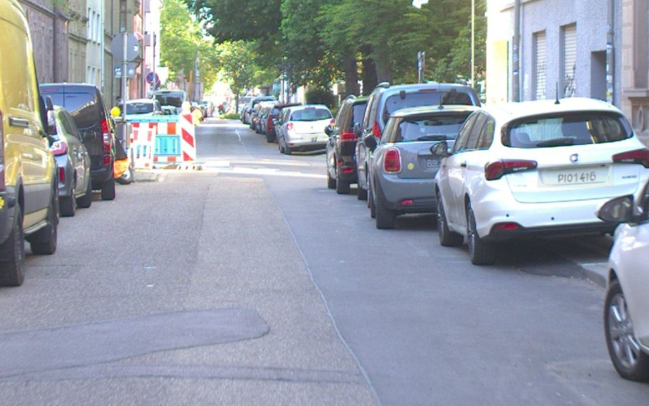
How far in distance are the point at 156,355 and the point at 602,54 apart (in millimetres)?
22505

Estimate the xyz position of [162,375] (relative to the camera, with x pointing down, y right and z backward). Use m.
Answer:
(0.92, -0.88, -11.70)

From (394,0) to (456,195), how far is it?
162ft

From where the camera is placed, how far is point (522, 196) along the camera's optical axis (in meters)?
19.7

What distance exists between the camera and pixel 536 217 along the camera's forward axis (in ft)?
64.4

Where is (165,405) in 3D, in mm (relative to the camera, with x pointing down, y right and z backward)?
(984, -778, -10617)

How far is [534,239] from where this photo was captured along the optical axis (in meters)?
20.5

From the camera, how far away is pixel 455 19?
71951mm

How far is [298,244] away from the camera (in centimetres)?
2297

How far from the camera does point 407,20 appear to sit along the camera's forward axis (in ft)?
239

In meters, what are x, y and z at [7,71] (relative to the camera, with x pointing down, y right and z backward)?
(-1.01, -2.44, -16.57)

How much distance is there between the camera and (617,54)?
110 feet

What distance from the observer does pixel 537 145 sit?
1957 centimetres

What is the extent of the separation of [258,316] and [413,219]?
11.1m

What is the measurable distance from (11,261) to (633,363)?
6.47 metres

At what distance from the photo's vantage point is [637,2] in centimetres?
3138
